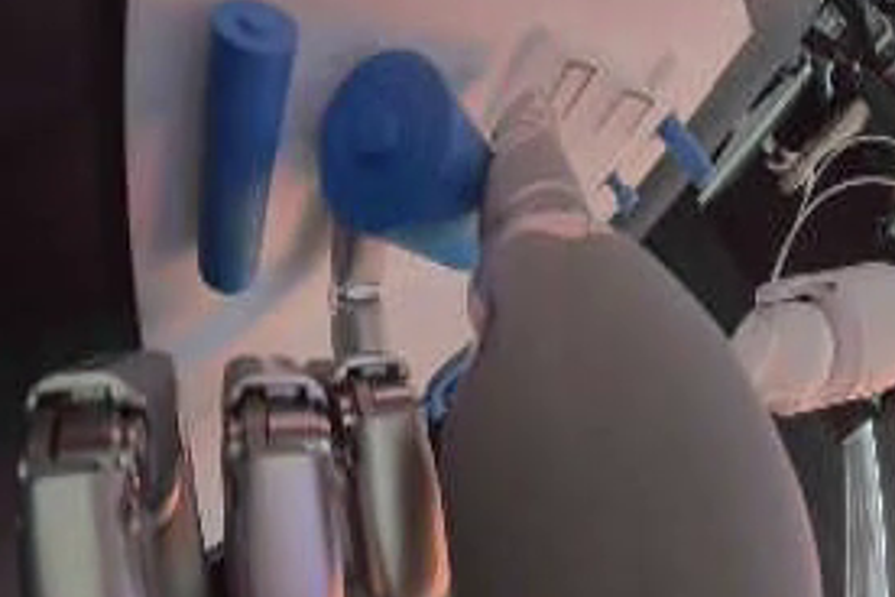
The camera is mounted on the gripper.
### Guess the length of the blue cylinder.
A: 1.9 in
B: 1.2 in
A

